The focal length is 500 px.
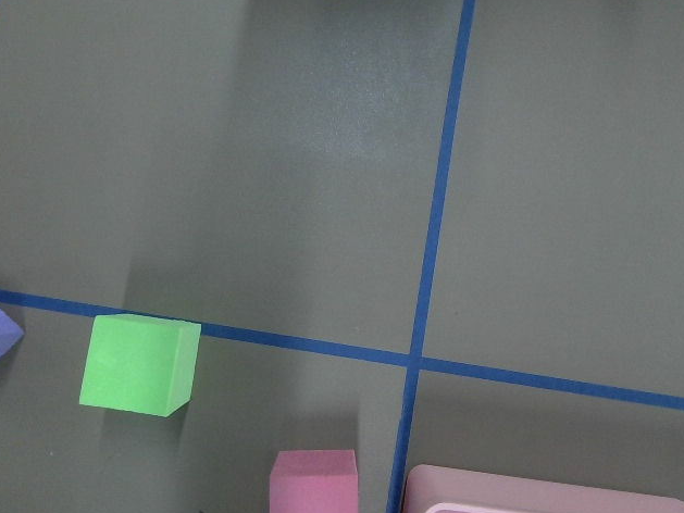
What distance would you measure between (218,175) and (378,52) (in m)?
0.172

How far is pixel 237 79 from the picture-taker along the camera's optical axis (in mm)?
422

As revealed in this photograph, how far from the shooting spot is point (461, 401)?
0.408 m

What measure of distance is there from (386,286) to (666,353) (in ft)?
0.785

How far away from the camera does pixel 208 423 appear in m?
0.401

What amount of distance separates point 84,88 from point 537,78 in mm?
384

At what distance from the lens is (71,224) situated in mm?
409

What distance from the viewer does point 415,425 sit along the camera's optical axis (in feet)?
1.331

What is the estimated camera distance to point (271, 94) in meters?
0.422

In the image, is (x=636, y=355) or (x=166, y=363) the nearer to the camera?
(x=166, y=363)

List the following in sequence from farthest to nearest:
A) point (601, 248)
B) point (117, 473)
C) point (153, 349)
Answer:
point (601, 248) → point (117, 473) → point (153, 349)

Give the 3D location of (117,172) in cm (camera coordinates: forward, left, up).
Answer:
(41.3, 18.5, 7.0)

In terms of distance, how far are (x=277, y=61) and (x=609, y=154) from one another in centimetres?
29.3

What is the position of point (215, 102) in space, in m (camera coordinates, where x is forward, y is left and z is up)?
(0.420, 0.106, 0.129)

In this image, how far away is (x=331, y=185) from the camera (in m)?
0.418

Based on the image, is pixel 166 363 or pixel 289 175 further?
pixel 289 175

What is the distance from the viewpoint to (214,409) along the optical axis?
40.2 cm

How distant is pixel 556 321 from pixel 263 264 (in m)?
0.246

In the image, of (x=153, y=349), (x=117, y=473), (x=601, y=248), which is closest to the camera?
(x=153, y=349)

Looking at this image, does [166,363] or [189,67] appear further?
[189,67]

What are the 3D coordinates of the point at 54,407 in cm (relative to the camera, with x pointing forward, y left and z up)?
(39.8, 22.8, -12.0)

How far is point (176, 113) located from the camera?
16.47 inches

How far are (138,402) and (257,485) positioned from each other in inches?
4.90
